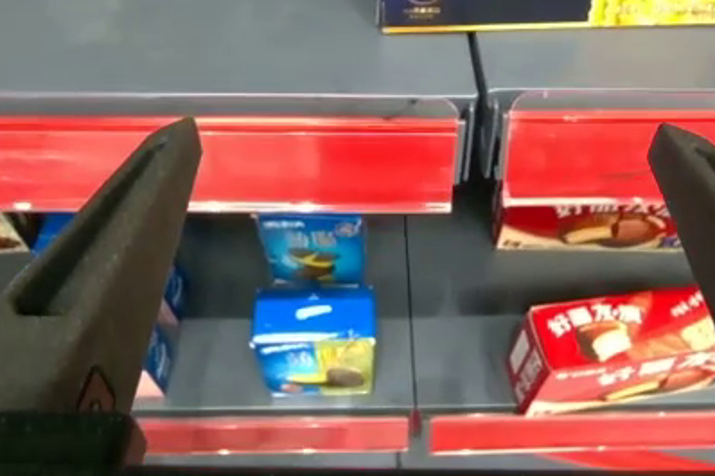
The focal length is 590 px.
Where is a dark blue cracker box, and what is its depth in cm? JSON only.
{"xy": [311, 340], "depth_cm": 45.4}
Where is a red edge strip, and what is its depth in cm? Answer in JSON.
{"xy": [291, 435], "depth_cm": 52.3}
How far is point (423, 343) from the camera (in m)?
0.570
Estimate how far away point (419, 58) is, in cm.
24.0
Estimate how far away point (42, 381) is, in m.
0.065
